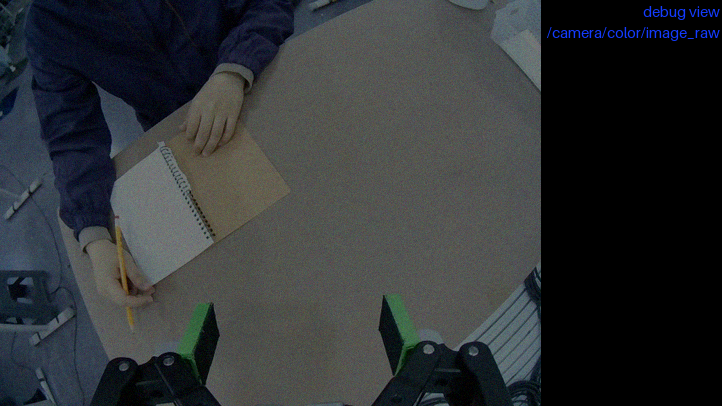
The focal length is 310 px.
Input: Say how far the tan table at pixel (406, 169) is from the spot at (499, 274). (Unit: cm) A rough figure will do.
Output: approximately 23 cm
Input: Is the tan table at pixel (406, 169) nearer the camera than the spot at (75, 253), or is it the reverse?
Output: the tan table at pixel (406, 169)
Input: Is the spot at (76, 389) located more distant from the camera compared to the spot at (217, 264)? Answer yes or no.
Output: yes
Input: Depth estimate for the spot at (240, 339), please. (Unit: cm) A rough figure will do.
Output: approximately 42 cm
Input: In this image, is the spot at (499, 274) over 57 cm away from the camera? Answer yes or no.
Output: no
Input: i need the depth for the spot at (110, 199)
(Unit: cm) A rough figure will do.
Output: approximately 51 cm
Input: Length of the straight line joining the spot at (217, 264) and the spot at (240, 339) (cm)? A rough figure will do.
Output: approximately 12 cm
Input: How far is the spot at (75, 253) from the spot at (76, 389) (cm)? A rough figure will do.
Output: approximately 151 cm
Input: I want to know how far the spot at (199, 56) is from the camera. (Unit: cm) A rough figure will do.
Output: approximately 56 cm
